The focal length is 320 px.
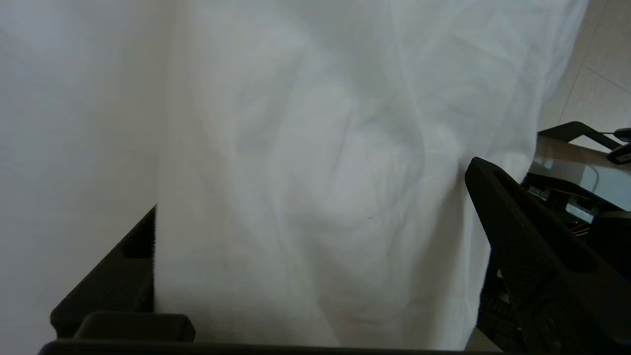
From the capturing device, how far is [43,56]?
14.1 cm

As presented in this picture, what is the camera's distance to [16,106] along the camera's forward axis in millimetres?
138

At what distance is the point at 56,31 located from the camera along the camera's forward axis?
142 millimetres

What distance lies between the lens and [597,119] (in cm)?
70.0

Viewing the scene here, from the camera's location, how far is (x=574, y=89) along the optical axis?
26.78 inches

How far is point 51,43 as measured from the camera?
142 mm

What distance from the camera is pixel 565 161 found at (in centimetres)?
50.5

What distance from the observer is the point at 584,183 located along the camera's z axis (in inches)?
20.07
